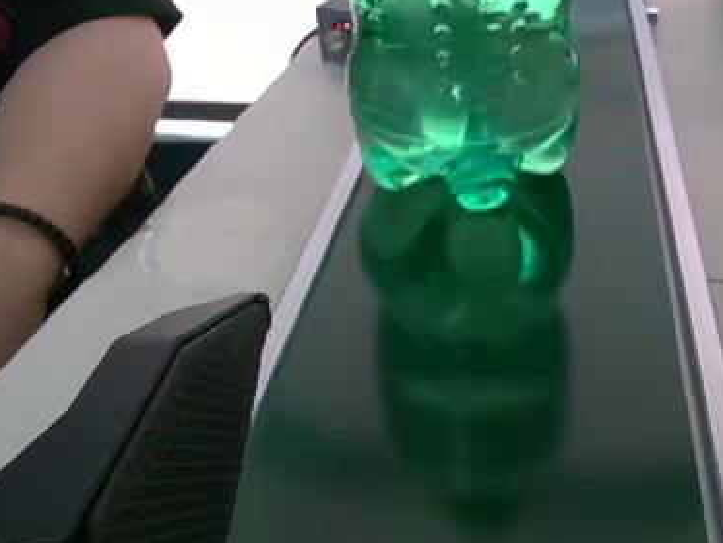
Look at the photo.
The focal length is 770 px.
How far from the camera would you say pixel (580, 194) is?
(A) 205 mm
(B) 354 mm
A
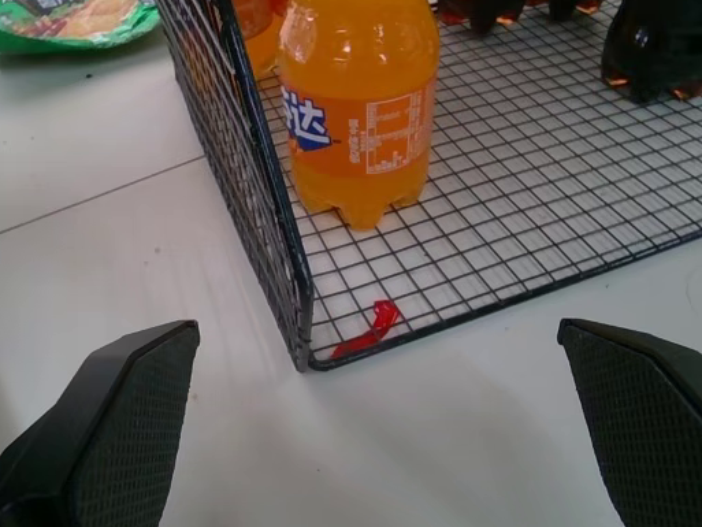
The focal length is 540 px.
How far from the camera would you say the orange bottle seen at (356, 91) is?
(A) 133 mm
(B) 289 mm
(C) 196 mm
C
